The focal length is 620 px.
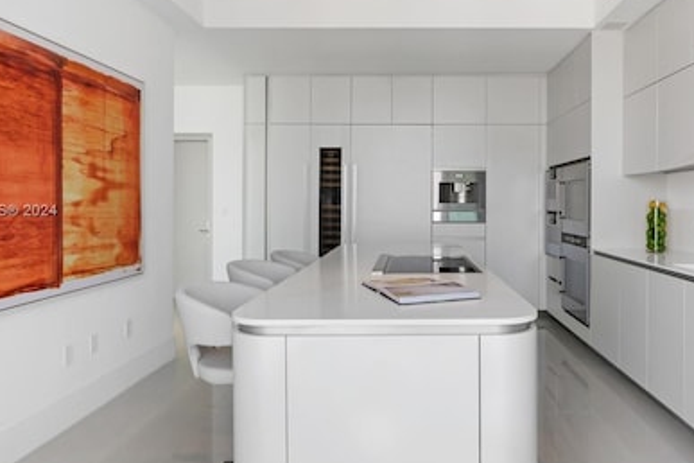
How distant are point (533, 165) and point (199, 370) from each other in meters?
4.53

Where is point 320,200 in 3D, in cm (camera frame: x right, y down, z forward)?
(-25, -32, 621)

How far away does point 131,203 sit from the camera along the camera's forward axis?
156 inches

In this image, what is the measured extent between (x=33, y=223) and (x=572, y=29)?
370cm

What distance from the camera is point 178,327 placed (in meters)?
5.75

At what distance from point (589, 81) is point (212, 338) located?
357 centimetres

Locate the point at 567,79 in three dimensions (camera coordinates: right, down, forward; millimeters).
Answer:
(1923, -1320, 5178)

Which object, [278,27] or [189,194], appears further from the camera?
[189,194]

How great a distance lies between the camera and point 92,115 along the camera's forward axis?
347cm

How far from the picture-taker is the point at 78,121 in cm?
333

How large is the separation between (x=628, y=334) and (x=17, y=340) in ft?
10.7

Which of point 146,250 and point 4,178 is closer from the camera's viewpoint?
point 4,178

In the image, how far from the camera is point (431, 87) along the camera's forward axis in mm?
6064

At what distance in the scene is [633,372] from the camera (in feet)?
11.7

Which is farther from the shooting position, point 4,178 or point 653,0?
point 653,0

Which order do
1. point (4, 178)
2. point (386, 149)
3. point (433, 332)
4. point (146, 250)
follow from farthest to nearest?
1. point (386, 149)
2. point (146, 250)
3. point (4, 178)
4. point (433, 332)

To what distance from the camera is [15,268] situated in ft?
9.34

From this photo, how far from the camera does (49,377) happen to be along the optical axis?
3.15 metres

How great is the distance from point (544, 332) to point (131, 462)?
3644mm

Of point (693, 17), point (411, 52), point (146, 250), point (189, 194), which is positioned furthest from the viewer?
point (189, 194)

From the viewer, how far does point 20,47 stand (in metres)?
2.85

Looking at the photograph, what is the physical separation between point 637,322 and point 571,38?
91.5 inches

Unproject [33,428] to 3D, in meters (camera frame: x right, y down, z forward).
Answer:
(-1.43, 0.90, 3.01)
